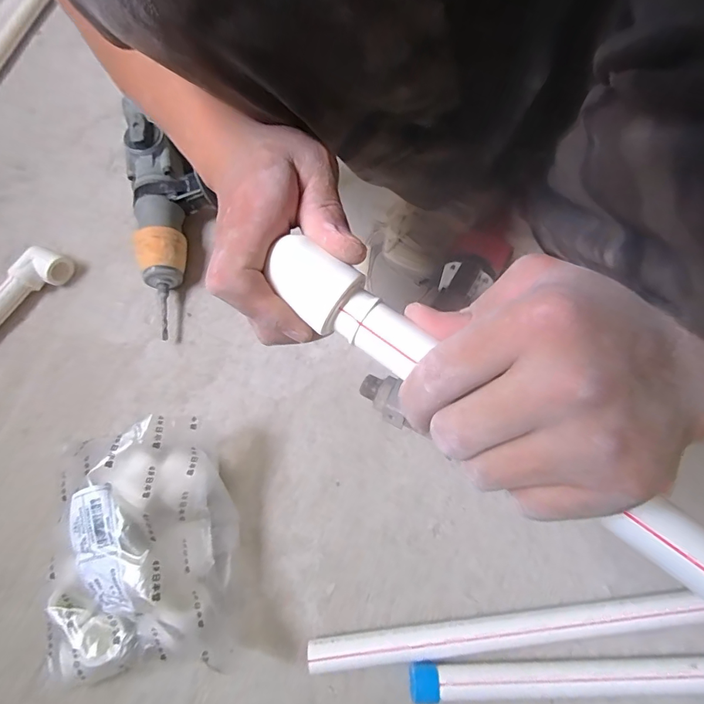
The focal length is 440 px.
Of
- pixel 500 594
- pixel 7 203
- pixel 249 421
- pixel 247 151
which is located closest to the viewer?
pixel 247 151

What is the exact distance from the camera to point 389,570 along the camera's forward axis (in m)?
0.411

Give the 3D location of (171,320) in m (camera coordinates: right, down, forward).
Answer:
(-0.212, -0.037, 0.515)

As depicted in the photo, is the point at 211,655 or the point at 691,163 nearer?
the point at 691,163

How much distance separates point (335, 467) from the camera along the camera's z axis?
44.5 centimetres

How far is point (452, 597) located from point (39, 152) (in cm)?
77.6

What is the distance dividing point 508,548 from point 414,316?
31.7cm

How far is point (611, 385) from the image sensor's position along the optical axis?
0.501ft

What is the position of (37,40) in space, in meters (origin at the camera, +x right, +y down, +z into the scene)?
(-0.519, -0.514, 0.726)

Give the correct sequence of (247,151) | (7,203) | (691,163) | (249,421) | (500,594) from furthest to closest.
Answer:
1. (7,203)
2. (249,421)
3. (500,594)
4. (247,151)
5. (691,163)

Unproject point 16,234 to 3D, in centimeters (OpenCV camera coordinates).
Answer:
(-43.5, -15.3, 57.1)

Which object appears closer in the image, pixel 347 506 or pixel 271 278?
pixel 271 278

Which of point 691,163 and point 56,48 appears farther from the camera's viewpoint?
point 56,48

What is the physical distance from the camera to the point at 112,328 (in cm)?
52.0

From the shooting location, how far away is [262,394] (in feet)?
1.586

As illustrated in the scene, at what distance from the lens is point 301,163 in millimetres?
225

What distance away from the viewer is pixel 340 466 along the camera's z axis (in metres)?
0.445

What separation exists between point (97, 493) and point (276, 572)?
0.174 meters

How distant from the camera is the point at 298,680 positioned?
377 millimetres

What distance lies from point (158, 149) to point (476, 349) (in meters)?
0.520

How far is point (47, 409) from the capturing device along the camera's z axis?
1.567 ft

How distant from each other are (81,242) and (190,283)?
6.53 inches

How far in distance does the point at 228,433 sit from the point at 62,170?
0.470m
